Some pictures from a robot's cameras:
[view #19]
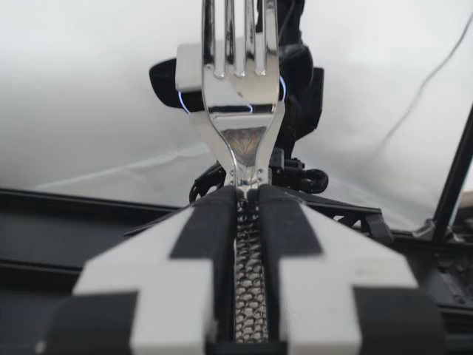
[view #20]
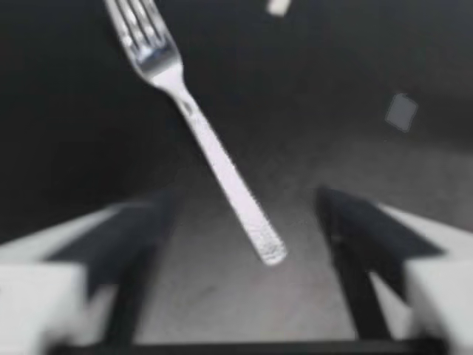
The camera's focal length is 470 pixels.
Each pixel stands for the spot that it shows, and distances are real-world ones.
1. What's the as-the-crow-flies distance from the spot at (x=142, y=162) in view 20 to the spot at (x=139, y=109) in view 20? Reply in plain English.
A string stretched from the spot at (x=142, y=162) in view 20 to the spot at (x=139, y=109) in view 20 would measure 28 millimeters.
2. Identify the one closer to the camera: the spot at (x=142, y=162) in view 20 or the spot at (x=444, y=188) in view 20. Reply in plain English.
Out of the spot at (x=142, y=162) in view 20 and the spot at (x=444, y=188) in view 20, closest to the camera is the spot at (x=142, y=162) in view 20.
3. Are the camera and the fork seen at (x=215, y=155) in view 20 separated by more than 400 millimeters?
No
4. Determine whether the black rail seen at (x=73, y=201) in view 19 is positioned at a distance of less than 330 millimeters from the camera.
No
